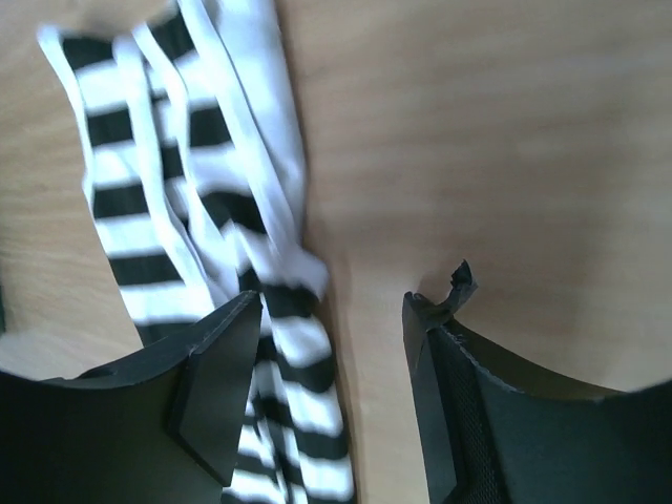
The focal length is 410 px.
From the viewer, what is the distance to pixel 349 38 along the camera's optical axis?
0.136 meters

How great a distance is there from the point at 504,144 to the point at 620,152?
2.8 centimetres

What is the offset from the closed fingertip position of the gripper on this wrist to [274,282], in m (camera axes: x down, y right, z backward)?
(-0.006, -0.022, -0.014)

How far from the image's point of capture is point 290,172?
0.158 meters

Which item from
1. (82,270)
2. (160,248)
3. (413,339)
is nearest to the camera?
(413,339)

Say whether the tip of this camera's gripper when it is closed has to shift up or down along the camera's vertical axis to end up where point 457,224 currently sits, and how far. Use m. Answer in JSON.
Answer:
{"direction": "up", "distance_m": 0.027}

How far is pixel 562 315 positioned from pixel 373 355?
75 millimetres

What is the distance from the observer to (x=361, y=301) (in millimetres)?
165

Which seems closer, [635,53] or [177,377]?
[177,377]

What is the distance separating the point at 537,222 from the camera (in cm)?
11.8

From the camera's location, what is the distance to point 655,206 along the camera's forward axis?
0.332 ft

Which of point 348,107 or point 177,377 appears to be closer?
point 177,377

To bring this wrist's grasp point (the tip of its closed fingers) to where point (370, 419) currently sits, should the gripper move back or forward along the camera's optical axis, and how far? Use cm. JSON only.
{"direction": "forward", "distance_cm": 3.2}

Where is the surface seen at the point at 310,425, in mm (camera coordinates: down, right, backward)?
(79, -12, -186)

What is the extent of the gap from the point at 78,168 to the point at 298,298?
0.690 feet

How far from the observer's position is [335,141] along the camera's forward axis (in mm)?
151

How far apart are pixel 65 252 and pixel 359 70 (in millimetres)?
307

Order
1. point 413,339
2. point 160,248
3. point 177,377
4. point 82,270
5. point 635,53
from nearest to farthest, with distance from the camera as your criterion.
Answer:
1. point 177,377
2. point 635,53
3. point 413,339
4. point 160,248
5. point 82,270

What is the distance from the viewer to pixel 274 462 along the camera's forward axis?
0.208 meters

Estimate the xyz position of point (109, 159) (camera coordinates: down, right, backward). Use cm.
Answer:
(-4.8, -11.9, -21.3)

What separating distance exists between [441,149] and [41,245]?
0.375 m

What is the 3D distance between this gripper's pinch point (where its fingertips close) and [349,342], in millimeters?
34

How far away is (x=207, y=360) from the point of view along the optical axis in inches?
3.52

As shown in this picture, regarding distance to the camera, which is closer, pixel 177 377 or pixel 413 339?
pixel 177 377

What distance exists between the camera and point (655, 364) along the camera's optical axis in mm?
111

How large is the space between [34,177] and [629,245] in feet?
1.291

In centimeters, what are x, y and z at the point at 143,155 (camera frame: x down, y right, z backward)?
(-4.8, -9.7, -20.4)
